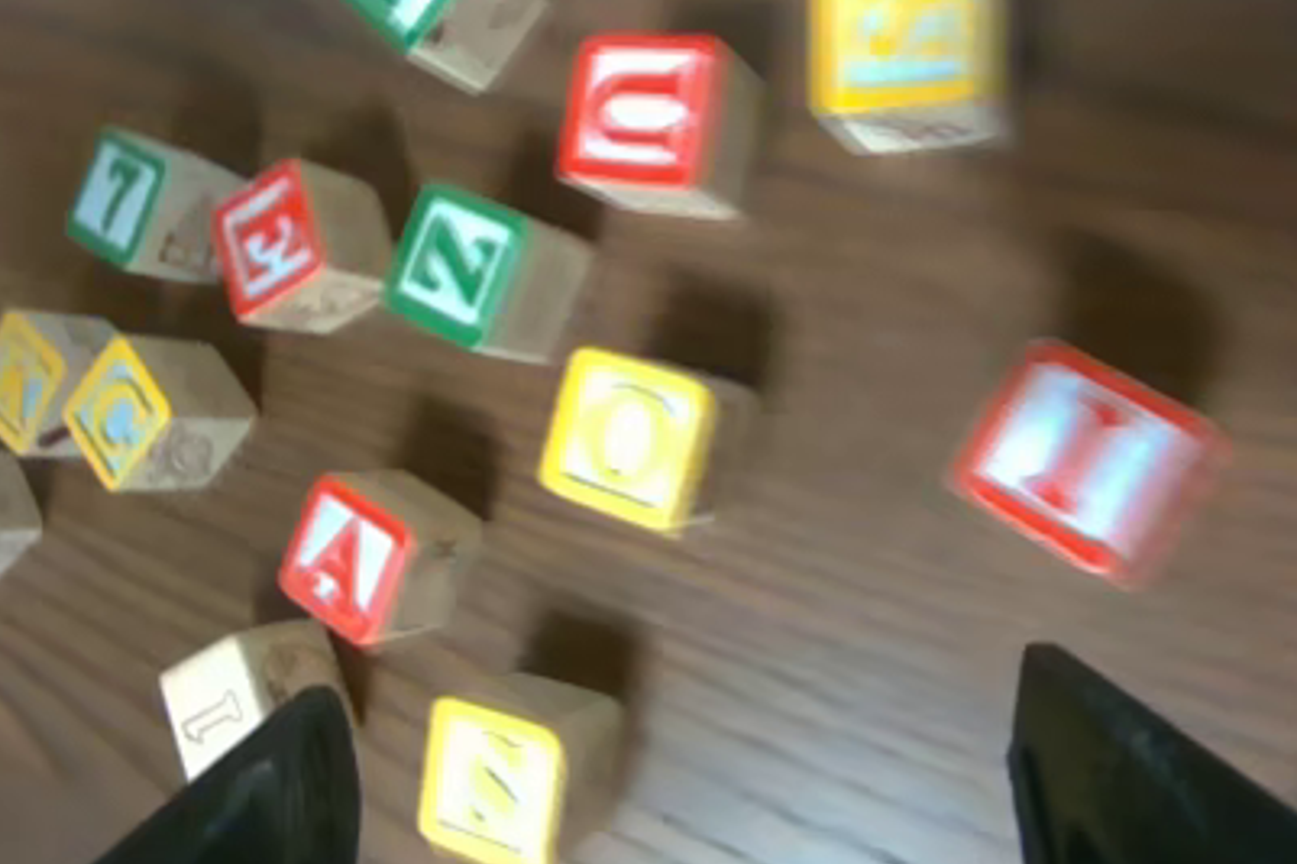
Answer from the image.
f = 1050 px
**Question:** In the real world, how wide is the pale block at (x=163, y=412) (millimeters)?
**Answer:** The breadth of the pale block at (x=163, y=412) is about 43 mm.

